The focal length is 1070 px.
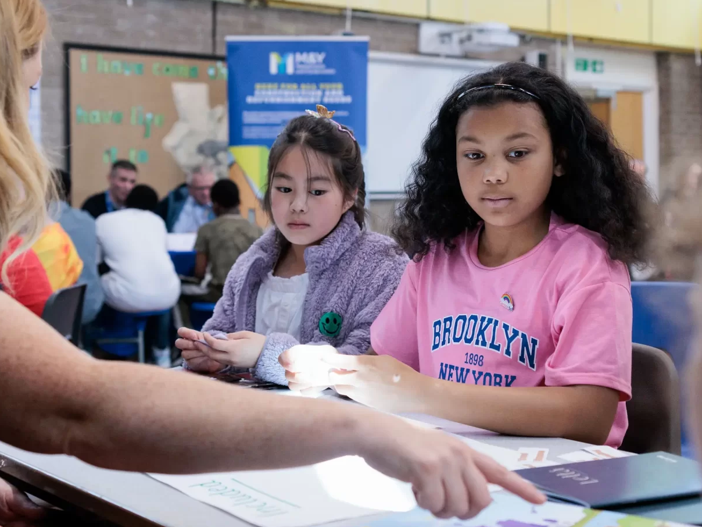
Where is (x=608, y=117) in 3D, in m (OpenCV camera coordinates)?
(2.29, -1.29, 9.60)

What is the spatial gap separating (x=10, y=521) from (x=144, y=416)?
730 millimetres

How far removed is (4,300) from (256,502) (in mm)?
404

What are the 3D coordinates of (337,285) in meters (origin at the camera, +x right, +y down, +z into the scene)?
(-0.04, 0.06, 2.82)

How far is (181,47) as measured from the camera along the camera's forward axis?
278 inches

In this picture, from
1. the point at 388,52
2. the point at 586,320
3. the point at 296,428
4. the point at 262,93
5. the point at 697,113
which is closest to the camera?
the point at 296,428

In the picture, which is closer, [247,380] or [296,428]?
[296,428]

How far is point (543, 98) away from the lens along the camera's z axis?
7.34 ft

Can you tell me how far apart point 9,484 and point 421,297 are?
1006 millimetres

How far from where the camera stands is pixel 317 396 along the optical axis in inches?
82.1

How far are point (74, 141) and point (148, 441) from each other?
5770 mm

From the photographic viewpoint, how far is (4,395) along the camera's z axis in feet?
3.78

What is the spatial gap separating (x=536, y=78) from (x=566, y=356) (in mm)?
628

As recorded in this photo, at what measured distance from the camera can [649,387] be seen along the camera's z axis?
2.10m

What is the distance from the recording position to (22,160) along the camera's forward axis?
1.46 meters

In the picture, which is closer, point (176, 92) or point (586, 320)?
point (586, 320)

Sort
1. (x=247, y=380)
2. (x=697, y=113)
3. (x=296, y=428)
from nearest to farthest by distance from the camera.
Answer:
1. (x=296, y=428)
2. (x=247, y=380)
3. (x=697, y=113)

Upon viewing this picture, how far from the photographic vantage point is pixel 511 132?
2210 mm

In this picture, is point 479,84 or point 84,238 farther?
point 84,238

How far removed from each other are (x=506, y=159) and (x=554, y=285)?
0.28 m

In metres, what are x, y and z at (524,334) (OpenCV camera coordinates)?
(0.35, 0.14, 2.13)

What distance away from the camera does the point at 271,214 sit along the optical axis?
117 inches

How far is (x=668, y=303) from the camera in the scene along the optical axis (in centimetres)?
262
